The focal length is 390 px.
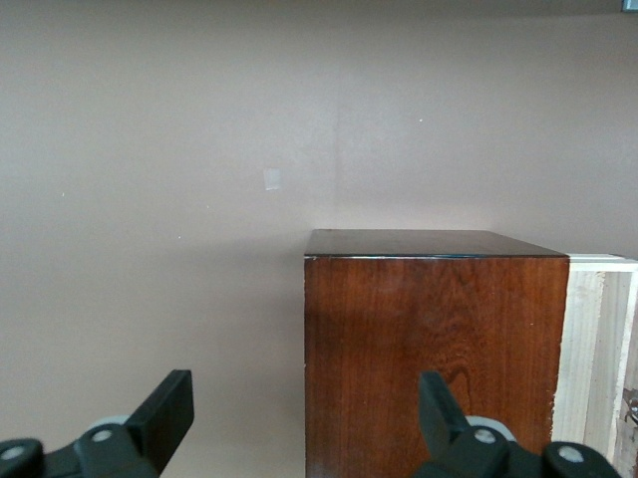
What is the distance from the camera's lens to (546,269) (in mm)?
373

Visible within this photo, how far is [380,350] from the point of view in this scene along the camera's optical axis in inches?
15.22

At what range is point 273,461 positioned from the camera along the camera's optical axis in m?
0.636

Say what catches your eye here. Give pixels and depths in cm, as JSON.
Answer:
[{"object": "tray", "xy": [598, 349], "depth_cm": 48.0}, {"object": "box", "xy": [429, 340], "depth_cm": 38.4}]

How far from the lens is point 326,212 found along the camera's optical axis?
1.893 feet

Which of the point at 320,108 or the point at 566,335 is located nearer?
the point at 566,335

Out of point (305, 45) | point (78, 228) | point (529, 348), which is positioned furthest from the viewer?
point (78, 228)

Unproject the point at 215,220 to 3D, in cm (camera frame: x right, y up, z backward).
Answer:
(-16.0, 3.4, -58.2)

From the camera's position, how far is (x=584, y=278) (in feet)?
1.530

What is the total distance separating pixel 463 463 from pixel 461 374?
0.326 metres

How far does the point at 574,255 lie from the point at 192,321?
585mm

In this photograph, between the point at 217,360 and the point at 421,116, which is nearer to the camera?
the point at 421,116

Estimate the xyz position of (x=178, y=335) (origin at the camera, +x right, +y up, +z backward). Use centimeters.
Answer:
(-22.6, -14.5, -60.9)

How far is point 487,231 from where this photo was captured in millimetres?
575

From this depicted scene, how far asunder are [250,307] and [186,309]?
10.1cm

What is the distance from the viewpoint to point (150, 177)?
57.4 cm

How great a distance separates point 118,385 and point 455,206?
0.604 metres

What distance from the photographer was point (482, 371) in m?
0.389
